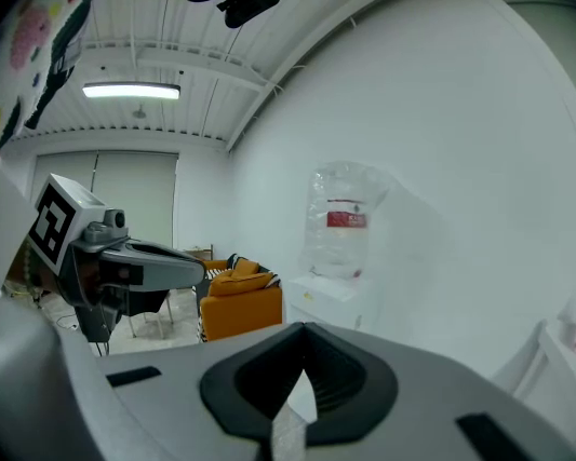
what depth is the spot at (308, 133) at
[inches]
45.6 inches
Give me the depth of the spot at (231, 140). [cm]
287.0 centimeters
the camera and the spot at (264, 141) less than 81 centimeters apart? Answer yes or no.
No
